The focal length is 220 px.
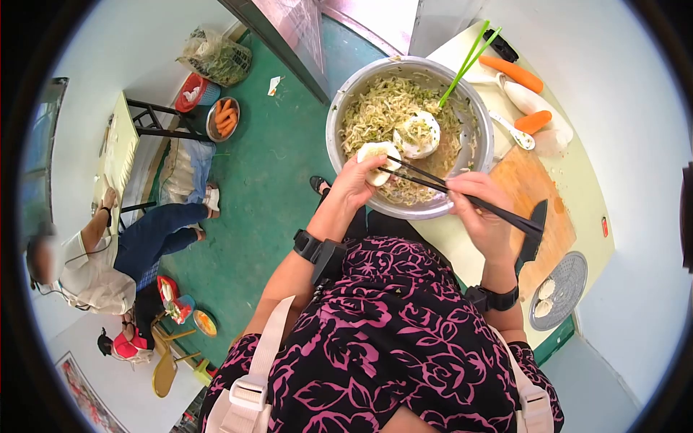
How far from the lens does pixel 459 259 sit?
1.649 feet

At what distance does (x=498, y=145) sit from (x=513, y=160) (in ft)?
0.18

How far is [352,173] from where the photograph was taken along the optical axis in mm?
334

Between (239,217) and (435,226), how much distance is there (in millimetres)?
1234

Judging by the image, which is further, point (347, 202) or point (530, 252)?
point (530, 252)

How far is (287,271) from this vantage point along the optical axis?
0.32 meters

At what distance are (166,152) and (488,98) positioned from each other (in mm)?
1921

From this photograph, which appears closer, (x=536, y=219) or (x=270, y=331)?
(x=270, y=331)

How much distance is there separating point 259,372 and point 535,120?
2.128ft

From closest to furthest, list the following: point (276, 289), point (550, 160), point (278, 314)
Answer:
point (278, 314) → point (276, 289) → point (550, 160)

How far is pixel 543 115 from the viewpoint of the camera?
32.3 cm

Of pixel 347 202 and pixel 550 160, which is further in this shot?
pixel 550 160

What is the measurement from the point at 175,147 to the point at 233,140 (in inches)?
16.86

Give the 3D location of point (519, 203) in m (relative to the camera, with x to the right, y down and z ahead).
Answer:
(0.396, -0.037, 0.452)

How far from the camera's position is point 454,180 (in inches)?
9.06

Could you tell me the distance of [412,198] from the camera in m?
0.46

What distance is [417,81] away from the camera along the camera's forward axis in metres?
0.41

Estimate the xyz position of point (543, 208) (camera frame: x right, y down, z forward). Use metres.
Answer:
(0.492, -0.026, 0.447)

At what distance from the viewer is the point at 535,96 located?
341 mm

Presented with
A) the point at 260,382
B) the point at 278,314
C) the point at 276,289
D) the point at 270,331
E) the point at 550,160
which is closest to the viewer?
the point at 260,382

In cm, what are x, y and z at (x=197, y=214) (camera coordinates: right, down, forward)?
(-101.8, -2.3, 111.4)

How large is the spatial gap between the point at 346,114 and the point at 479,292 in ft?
1.33

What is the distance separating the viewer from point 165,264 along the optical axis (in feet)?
4.62
